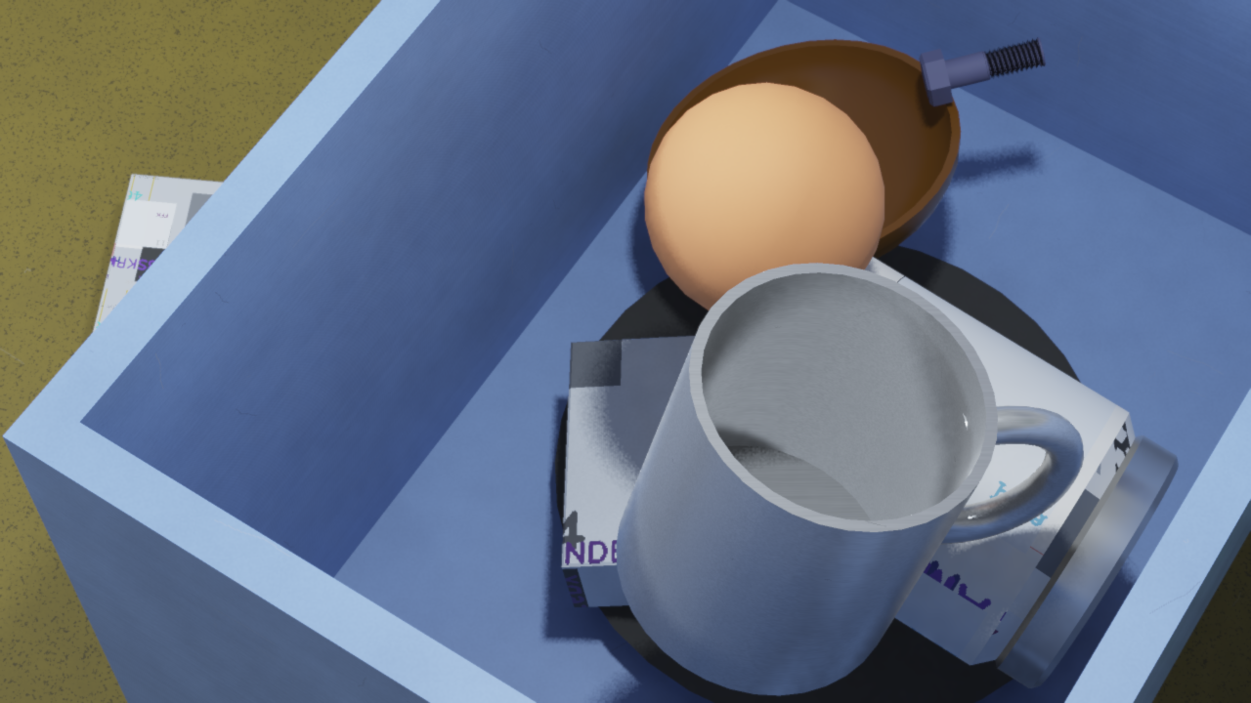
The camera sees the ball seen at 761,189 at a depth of 64.8 cm.
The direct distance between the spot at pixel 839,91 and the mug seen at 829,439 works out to 20.5 cm.
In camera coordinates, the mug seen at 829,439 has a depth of 67.6 cm.
